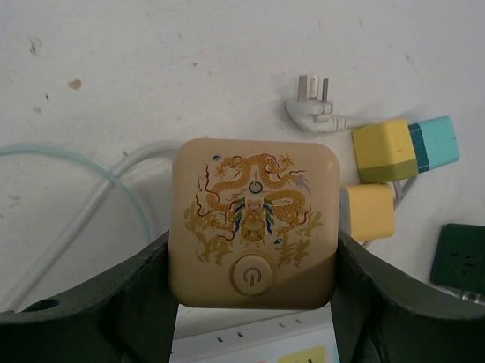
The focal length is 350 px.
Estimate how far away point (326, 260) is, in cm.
11.2
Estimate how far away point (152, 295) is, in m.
0.077
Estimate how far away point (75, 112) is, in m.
0.190
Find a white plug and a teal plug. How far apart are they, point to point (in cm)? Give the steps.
White plug: at (312, 115), depth ≈ 24.2 cm
Teal plug: at (434, 138), depth ≈ 27.9 cm
Offset across the image ≈ 10.4 cm
Depth offset = 27.9 − 24.2 = 3.7 cm
Distance = √(offset across the image² + depth offset²) = √(10.4² + 3.7²) = 11.0 cm
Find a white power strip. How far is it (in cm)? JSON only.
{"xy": [272, 344], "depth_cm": 20.1}
